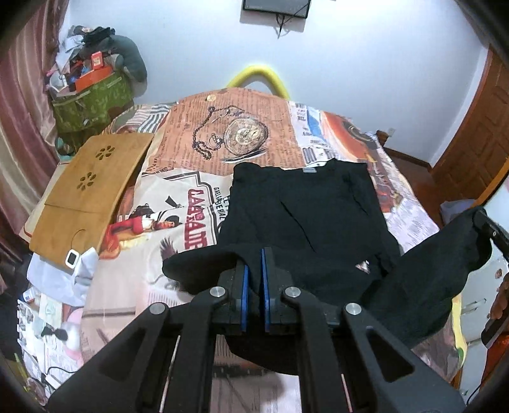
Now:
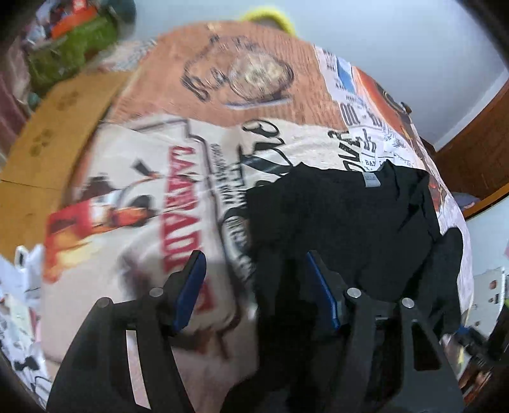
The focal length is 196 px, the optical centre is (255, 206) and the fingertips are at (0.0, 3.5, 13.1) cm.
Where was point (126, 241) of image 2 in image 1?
[164, 235]
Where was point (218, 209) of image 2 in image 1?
[216, 220]
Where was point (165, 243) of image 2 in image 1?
[186, 236]
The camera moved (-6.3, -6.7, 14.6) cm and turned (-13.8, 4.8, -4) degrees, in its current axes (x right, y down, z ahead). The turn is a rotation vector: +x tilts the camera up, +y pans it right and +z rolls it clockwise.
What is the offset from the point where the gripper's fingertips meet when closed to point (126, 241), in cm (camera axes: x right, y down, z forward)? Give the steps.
In image 1: (164, 235)
Lens distortion: large, but it has little effect on this depth
Without the rotation = (164, 235) rotated by (13.8, -4.8, 4) degrees = (143, 180)
Parallax in y = 180 − 241 = -61 px
Pixels from centre = 180 − 206 = -26 px
Depth = (focal length × move down − pixels from centre × move ahead) ÷ parallax = (196 × (-6.7) − (-26) × 14.6) ÷ (-61) = (-1313.2 − (-379.6)) ÷ (-61) = -933.6 ÷ (-61) = 15.3 cm
Right of the camera ≈ -12.2 cm
Down from the camera ≈ 3.3 cm
Offset = (right, down, depth) − fingertips = (-12.2, 3.3, 15.3) − (0.0, 3.5, 13.1) = (-12.2, -0.2, 2.2) cm
Would the fingertips close on that exact spot? no
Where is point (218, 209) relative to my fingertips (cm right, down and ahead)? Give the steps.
In image 1: (216, 220)
Lens distortion: small
Without the rotation = (216, 220) rotated by (13.8, -4.8, 4) degrees = (199, 169)
Parallax in y = 169 − 209 = -40 px
Pixels from centre = 169 − 206 = -37 px
Depth = (focal length × move down − pixels from centre × move ahead) ÷ parallax = (196 × (-6.7) − (-37) × 14.6) ÷ (-40) = (-1313.2 − (-540.2)) ÷ (-40) = -773 ÷ (-40) = 19.3 cm
Right of the camera = (x − centre x) × depth ÷ focal length = (218 − 255) × 19.3 ÷ 196 = -3.6 cm
Down from the camera = (y − centre y) × depth ÷ focal length = (209 − 206) × 19.3 ÷ 196 = 0.3 cm
Offset = (right, down, depth) − fingertips = (-3.6, 0.3, 19.3) − (0.0, 3.5, 13.1) = (-3.6, -3.2, 6.2) cm
Would the fingertips close on that exact spot? no
